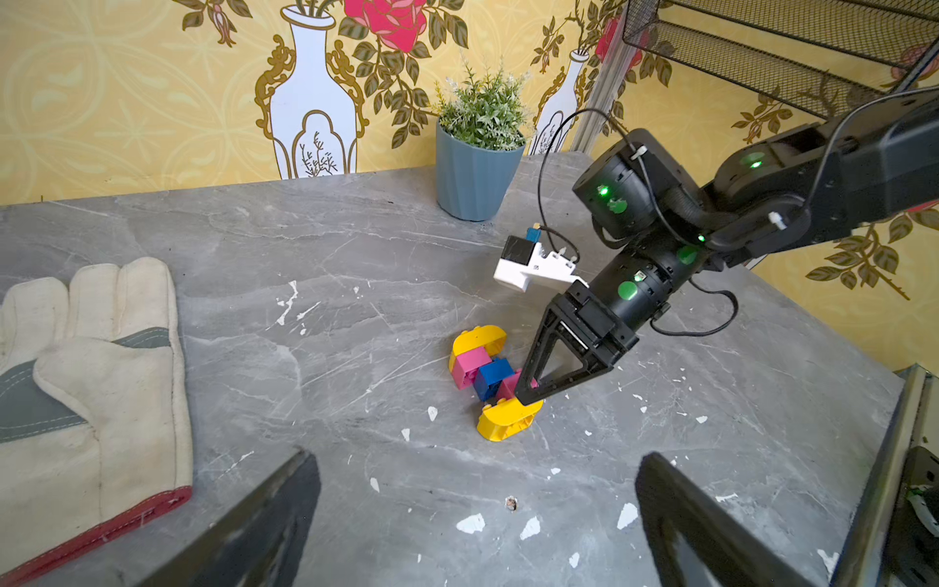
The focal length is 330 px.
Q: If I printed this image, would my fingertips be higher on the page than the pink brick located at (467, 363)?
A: no
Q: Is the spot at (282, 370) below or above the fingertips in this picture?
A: above
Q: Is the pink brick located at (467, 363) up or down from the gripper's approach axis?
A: down
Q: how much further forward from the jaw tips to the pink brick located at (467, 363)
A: 18.9 centimeters
